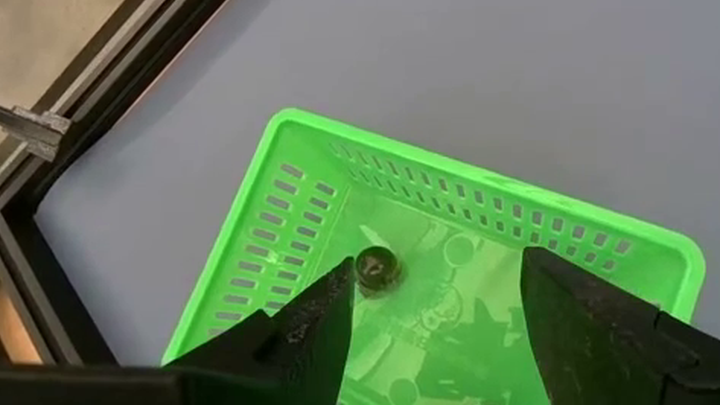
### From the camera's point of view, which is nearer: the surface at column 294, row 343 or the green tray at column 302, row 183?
The nearer one is the surface at column 294, row 343.

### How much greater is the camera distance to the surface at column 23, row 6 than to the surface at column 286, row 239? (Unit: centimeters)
138.8 cm, approximately.

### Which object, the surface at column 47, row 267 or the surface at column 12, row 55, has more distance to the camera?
I'd go with the surface at column 12, row 55.

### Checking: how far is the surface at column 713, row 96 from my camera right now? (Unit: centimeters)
Roughly 19.1 cm.

